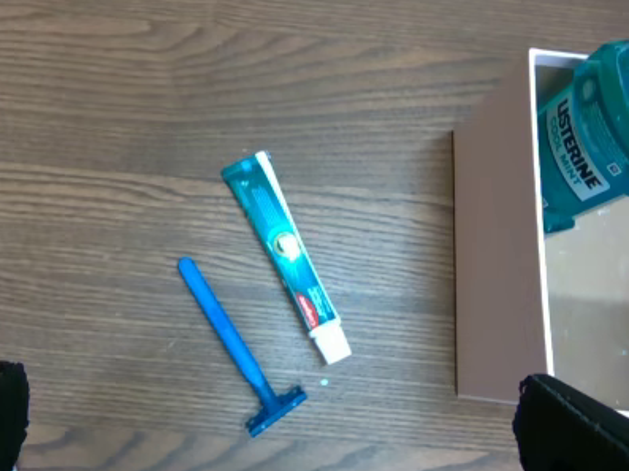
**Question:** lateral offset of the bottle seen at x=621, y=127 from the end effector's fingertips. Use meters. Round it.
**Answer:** right by 0.16 m

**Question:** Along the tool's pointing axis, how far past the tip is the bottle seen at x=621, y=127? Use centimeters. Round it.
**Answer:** 16 cm

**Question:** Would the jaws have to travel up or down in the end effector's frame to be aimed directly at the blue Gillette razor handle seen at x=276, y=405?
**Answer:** down

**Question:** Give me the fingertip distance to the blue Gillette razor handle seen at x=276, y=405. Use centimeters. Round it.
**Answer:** 22 cm

